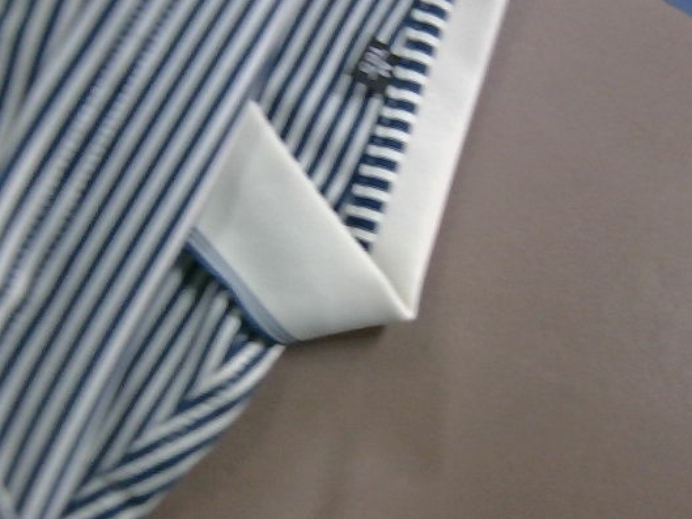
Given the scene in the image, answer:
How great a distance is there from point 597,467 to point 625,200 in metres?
0.098

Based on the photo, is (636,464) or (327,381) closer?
(327,381)

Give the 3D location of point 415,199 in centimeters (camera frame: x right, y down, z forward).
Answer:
(2.2, -1.9, 19.0)

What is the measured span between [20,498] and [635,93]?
241 mm

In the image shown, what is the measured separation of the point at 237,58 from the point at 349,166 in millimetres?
45

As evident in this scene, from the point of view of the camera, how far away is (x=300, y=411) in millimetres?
184

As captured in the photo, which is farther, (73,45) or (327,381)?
(327,381)

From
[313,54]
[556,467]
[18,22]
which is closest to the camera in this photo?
[18,22]

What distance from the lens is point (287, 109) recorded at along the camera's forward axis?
7.32 inches

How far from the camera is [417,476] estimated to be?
0.194 meters

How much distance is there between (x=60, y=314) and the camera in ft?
0.515

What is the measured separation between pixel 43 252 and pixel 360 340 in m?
0.094

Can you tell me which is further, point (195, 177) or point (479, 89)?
point (479, 89)

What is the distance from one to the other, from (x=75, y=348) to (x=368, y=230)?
0.088 meters

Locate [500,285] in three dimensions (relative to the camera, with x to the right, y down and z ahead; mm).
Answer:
(53, 9, 208)

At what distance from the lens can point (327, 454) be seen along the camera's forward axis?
0.185 m

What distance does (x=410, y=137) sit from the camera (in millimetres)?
191

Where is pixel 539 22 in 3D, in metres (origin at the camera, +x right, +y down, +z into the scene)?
(0.070, -0.085, 0.220)

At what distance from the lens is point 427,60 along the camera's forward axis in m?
0.195

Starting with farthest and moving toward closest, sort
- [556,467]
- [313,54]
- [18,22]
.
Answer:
[556,467] > [313,54] > [18,22]

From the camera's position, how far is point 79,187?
0.160m

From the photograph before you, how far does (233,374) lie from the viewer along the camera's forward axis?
169mm

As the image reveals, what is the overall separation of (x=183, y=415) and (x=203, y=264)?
4.2 centimetres
